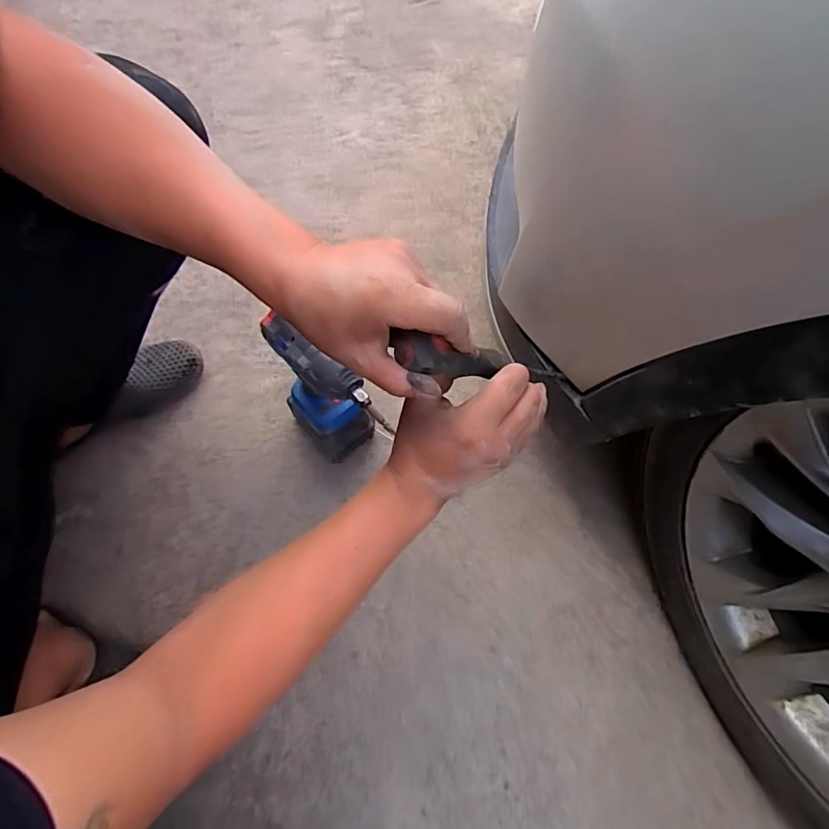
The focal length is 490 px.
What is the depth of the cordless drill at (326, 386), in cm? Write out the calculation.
Opposite edges: (270, 311), (357, 448)
Physical span ~ 21.4 cm
Span in the image = sqrt((357 - 270)**2 + (448 - 311)**2) = 162 px
Depth = focal length * physical span / span in the image = 490 * 21.4 / 162 = 64.7 cm
